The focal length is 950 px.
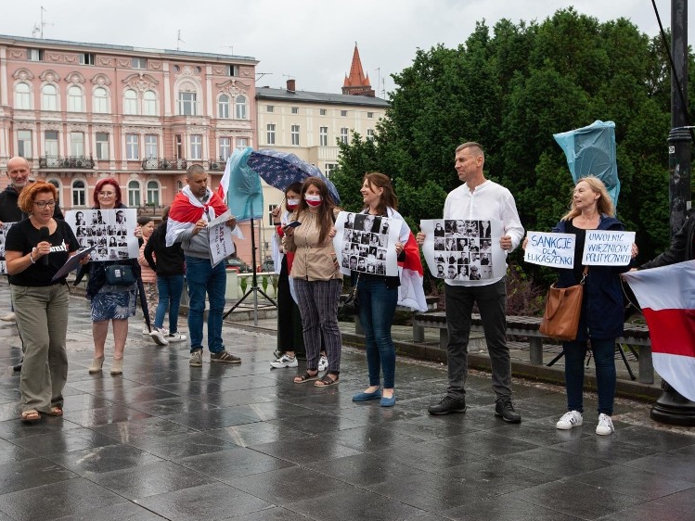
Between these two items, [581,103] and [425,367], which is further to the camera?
[581,103]

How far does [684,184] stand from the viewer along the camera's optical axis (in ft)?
25.5

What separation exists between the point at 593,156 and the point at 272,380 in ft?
15.5

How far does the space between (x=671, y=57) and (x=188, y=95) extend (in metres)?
74.9

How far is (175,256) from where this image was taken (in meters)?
12.8

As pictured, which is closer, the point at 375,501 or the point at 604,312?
the point at 375,501

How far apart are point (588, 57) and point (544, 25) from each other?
141 centimetres

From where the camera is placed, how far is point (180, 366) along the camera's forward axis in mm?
10612

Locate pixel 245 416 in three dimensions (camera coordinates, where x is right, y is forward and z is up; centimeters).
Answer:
(-84, 785, -129)

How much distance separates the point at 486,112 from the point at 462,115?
0.64 metres

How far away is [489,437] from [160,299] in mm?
6896

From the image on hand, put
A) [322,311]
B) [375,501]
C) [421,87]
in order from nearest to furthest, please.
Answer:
1. [375,501]
2. [322,311]
3. [421,87]

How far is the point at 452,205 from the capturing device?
310 inches

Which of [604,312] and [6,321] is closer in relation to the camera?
[604,312]

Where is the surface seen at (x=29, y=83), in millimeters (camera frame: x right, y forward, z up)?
(-24402, 72779, 13552)

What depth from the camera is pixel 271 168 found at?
10676mm

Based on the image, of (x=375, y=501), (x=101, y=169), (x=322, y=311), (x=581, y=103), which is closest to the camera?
(x=375, y=501)

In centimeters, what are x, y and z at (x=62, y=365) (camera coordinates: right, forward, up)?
(-246, 821, -91)

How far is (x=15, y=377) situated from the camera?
9.84m

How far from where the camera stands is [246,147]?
42.6 feet

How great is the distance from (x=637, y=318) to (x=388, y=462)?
44.5 ft

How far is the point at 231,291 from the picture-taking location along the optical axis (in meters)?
19.1

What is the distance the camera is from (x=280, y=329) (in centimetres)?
1063
